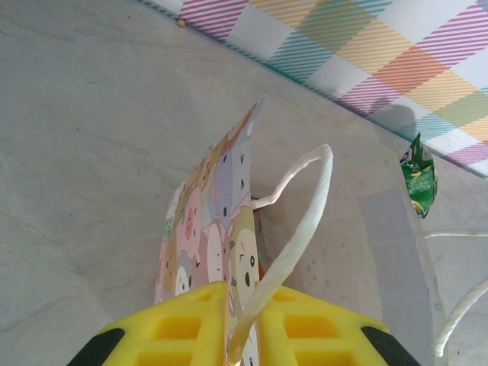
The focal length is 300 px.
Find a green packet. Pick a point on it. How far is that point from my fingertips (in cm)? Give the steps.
Where the fingertips would meet: at (242, 297), depth ≈ 9.3 cm
Green packet: at (419, 177), depth ≈ 56.7 cm
Forward = object depth - fingertip depth = 56.7 - 9.3 = 47.4 cm
Right of the fingertips ≈ 34.3 cm
Down from the fingertips ≈ -4.8 cm
Total distance = √(forward² + right² + down²) = √(47.4² + 34.3² + (-4.8)²) = 58.7 cm
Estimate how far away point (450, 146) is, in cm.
71.4
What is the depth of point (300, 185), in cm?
33.5
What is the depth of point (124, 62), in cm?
42.9
